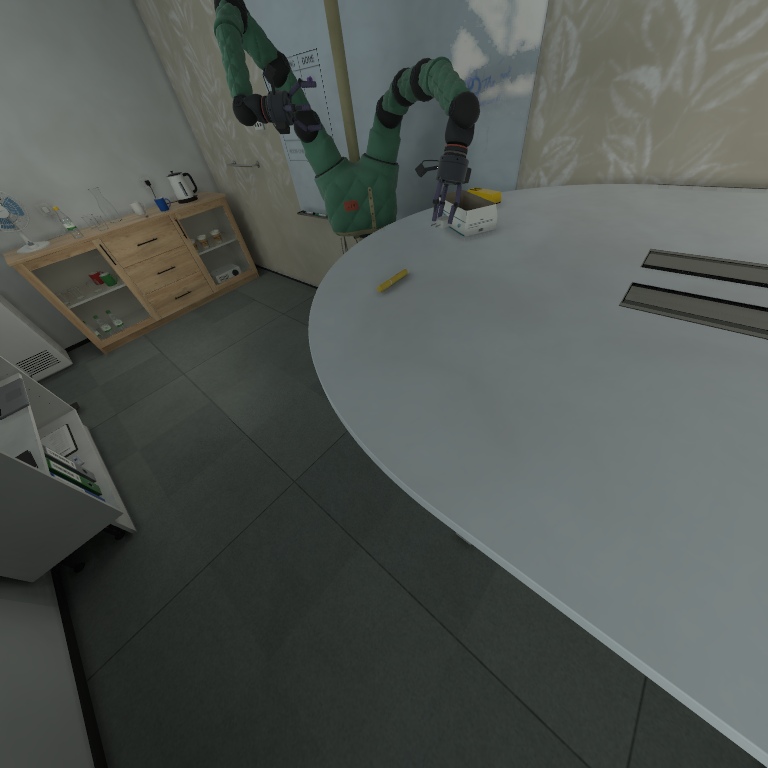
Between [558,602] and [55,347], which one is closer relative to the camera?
[558,602]

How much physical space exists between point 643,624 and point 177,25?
3.840 m

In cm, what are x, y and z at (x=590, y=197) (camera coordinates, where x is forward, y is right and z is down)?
(106.3, 75.6, -68.2)

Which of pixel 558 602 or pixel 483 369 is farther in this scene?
pixel 483 369

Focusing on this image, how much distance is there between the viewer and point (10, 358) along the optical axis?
2.312 metres

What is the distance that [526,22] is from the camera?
1.045 metres

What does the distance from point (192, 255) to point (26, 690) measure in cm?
305.4

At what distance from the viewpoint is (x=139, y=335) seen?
2826mm

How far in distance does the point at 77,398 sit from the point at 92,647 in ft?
6.281

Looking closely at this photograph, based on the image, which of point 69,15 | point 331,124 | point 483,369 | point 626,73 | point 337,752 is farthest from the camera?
point 69,15

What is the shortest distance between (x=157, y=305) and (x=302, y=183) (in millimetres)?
1833

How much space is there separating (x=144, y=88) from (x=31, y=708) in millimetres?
3997

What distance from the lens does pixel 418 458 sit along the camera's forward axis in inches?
16.44

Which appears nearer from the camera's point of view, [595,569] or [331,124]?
[595,569]

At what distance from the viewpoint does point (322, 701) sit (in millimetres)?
990

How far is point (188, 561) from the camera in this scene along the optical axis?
1.351 m

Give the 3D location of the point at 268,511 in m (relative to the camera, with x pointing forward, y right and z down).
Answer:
(1.471, -0.585, 0.645)

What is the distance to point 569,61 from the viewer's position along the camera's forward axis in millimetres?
1041

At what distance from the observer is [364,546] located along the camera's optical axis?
130.7 centimetres

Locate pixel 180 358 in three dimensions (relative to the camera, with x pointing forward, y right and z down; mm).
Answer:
(2496, -1748, -219)

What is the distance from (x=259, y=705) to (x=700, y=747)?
4.435 ft

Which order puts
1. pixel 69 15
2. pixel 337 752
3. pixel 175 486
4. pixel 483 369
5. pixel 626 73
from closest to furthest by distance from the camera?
pixel 483 369, pixel 337 752, pixel 626 73, pixel 175 486, pixel 69 15

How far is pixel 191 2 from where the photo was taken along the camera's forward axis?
193.5cm
